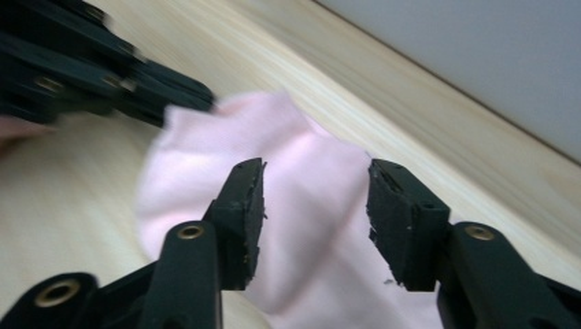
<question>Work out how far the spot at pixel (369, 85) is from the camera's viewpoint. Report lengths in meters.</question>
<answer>0.176</answer>
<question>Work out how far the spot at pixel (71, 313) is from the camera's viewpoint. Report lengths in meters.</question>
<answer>0.049</answer>
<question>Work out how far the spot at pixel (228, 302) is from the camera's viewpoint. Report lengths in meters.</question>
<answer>0.132</answer>
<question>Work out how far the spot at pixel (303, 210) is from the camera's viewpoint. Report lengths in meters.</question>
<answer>0.135</answer>
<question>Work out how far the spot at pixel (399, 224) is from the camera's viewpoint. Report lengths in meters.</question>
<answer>0.075</answer>
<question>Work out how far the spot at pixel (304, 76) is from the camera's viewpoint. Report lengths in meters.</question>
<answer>0.183</answer>
